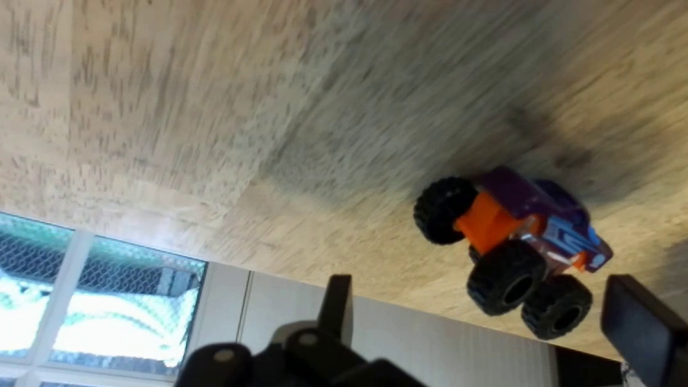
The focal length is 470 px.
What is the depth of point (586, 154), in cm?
17.0
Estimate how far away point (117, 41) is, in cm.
13.4
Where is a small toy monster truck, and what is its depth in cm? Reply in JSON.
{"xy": [520, 219], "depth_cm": 16.4}
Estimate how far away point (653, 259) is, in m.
0.24
